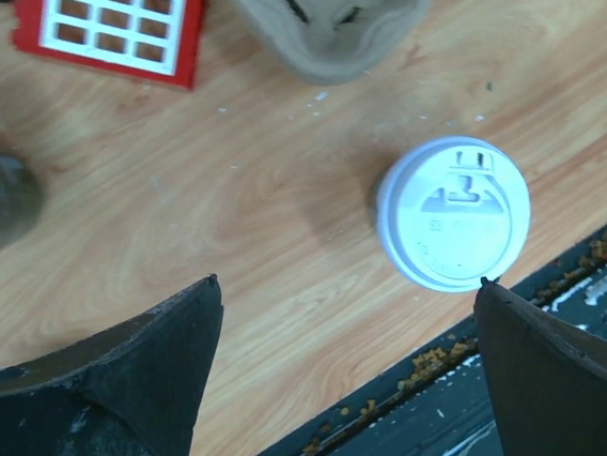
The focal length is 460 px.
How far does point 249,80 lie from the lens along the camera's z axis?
33.0cm

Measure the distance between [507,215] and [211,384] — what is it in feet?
0.81

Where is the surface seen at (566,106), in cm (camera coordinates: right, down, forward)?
(21.5, -10.0, 35.7)

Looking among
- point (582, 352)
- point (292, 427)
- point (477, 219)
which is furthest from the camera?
point (292, 427)

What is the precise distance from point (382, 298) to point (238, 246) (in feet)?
0.39

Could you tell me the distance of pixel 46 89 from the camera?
318mm

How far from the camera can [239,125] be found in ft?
1.09

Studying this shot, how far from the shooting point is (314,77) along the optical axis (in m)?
0.26

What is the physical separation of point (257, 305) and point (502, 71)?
0.26 meters

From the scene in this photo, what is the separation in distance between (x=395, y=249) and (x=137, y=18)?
205 mm

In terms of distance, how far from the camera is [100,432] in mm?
80

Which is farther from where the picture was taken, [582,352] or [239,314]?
[239,314]

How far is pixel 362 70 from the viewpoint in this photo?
0.26 metres

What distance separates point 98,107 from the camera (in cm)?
32.2

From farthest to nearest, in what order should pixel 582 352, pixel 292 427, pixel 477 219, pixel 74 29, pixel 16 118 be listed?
pixel 292 427 → pixel 16 118 → pixel 74 29 → pixel 477 219 → pixel 582 352

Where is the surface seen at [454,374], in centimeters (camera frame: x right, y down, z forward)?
(12.9, 12.4, 37.9)

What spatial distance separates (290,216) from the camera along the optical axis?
0.34m

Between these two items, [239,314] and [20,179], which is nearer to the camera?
[20,179]

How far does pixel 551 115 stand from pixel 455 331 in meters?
0.20

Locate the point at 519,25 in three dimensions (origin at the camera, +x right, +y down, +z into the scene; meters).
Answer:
(0.169, -0.158, 0.344)

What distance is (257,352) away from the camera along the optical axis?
1.171 ft

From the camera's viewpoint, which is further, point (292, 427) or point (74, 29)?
point (292, 427)

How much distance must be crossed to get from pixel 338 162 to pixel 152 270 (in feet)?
0.51
